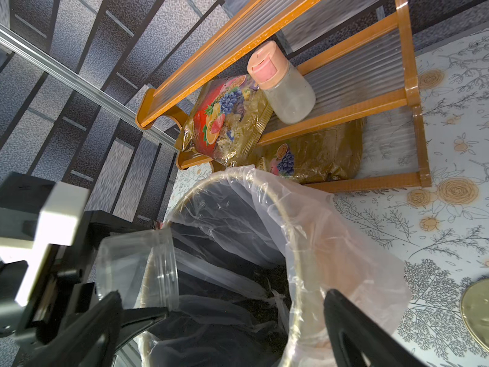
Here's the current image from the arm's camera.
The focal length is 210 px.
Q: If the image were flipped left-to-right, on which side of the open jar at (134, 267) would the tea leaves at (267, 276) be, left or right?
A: left
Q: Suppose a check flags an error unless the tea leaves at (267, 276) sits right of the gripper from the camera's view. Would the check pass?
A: yes
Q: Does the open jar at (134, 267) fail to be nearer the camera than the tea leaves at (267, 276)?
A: no
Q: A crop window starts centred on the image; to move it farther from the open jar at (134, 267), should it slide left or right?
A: right
